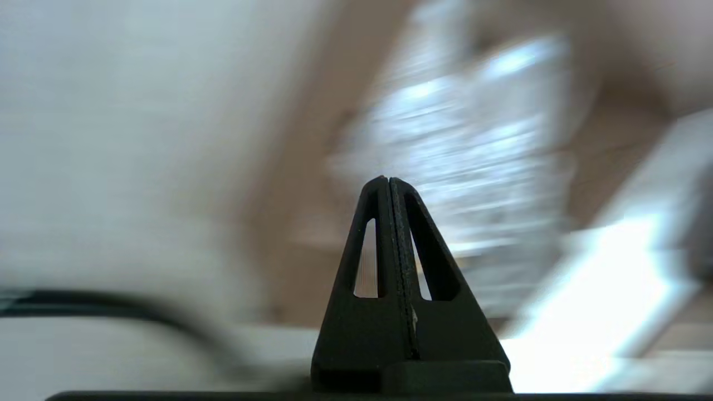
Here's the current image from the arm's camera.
### What's the depth of point (x=3, y=275) in this frame?
(A) 1.915 m
(B) 0.223 m
(C) 0.935 m
(D) 0.456 m
(B)

